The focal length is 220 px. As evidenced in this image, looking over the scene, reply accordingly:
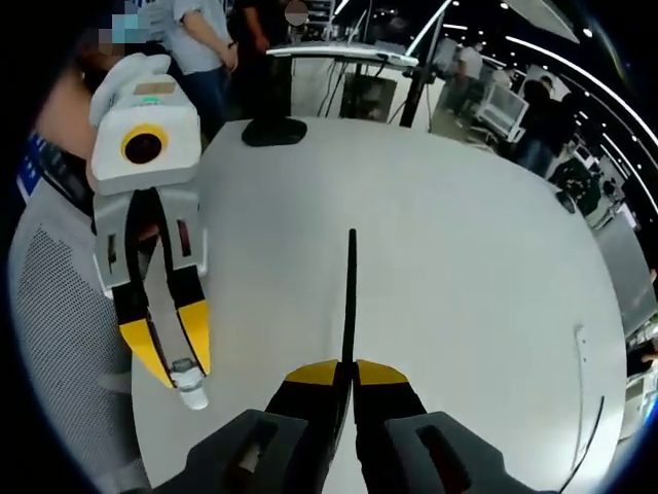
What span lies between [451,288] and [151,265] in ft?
0.980

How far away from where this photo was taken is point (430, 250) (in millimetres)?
209

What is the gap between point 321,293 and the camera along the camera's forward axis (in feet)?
0.560

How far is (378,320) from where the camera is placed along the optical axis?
16.4cm

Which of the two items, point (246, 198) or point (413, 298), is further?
point (246, 198)

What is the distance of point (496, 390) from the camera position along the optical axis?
0.134 m

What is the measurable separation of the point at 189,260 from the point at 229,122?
34.0 cm

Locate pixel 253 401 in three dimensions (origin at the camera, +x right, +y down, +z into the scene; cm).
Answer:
(-6.0, 10.2, 11.9)

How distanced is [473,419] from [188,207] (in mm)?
278

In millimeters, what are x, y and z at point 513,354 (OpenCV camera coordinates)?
(182, 102, 154)

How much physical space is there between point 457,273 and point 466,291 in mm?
22

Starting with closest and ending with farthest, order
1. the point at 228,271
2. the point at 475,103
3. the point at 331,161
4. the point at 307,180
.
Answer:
the point at 228,271, the point at 307,180, the point at 331,161, the point at 475,103

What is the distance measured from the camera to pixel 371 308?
0.556ft

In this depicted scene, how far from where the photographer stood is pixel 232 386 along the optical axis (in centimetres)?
12.2

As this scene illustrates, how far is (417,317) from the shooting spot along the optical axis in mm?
169

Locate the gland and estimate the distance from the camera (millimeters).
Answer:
(188, 392), 86 millimeters

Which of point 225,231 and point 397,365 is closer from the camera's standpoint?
point 397,365

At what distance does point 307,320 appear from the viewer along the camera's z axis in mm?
158
